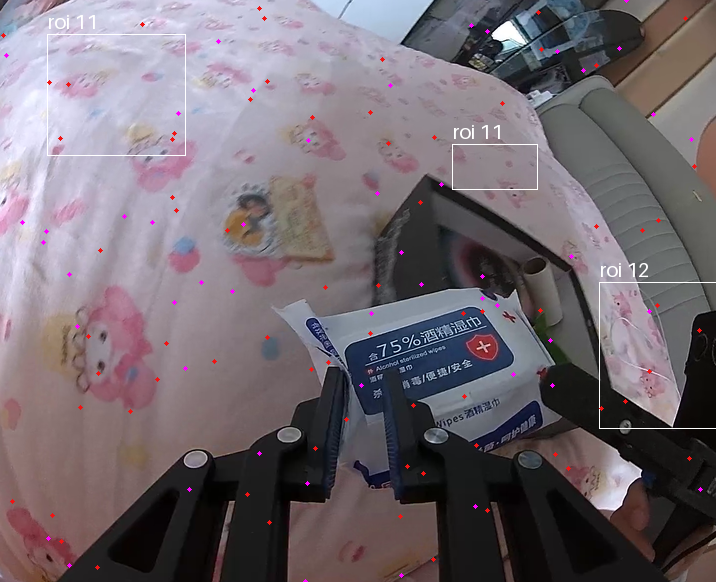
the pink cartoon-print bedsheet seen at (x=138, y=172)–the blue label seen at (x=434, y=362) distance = 30.1 centimetres
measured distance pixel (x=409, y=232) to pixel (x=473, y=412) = 21.1 centimetres
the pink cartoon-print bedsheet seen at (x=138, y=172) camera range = 22.5 centimetres
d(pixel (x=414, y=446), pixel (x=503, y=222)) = 34.3 centimetres
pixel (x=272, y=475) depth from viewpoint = 6.0 centimetres
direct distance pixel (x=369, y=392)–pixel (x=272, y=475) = 6.6 centimetres
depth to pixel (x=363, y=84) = 55.7 centimetres
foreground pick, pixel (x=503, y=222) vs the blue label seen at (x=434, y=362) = the blue label seen at (x=434, y=362)
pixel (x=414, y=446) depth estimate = 7.3 centimetres
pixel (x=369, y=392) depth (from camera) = 12.1 centimetres
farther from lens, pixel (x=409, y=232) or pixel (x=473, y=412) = pixel (x=409, y=232)
